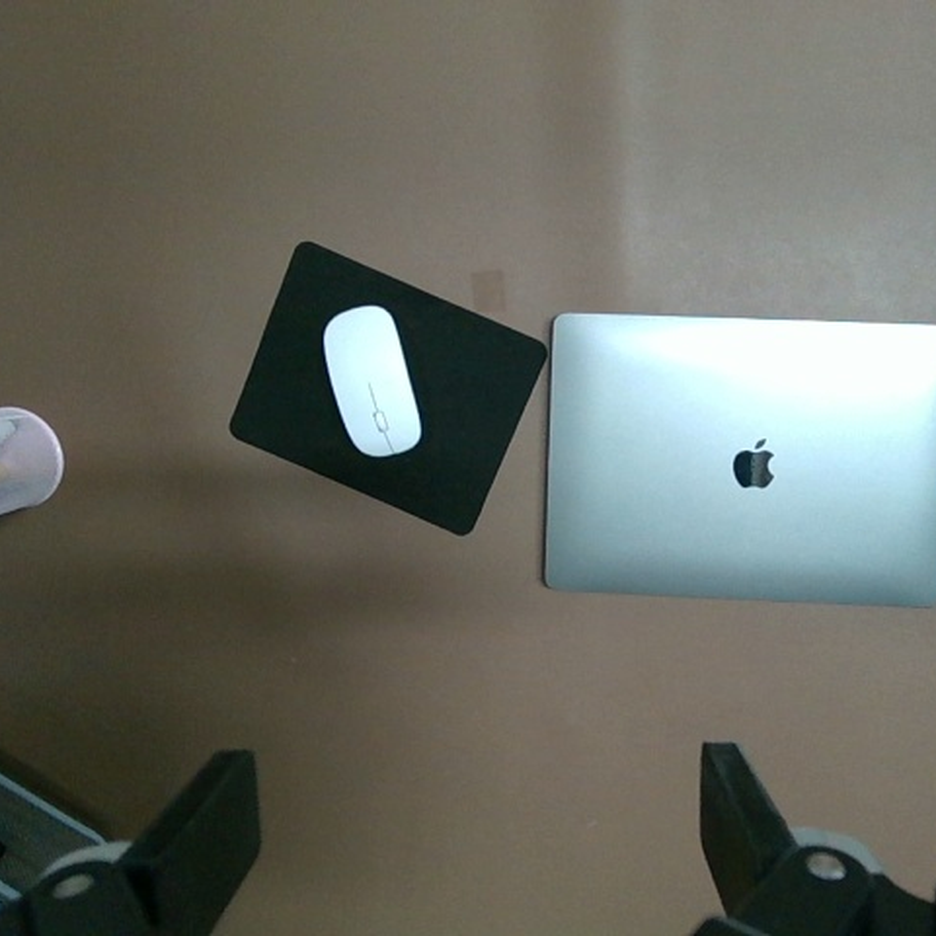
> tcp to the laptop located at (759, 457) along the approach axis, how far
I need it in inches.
15.8 in
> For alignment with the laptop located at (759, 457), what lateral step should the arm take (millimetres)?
right: 179 mm
